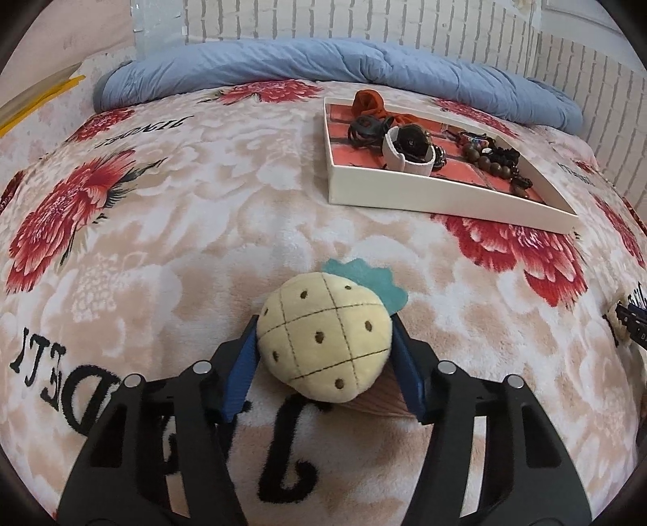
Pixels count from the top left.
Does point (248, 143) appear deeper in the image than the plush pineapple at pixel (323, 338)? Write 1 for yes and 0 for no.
1
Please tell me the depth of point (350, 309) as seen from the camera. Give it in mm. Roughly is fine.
Approximately 94 millimeters
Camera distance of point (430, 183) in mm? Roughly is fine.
Approximately 174 millimeters
